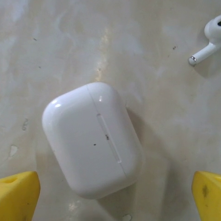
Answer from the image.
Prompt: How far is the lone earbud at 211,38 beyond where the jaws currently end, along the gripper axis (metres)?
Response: Approx. 0.055 m.

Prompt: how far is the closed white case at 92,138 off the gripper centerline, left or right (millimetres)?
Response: I'd say 11 mm left.

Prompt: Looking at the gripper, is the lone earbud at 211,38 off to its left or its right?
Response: The answer is right.

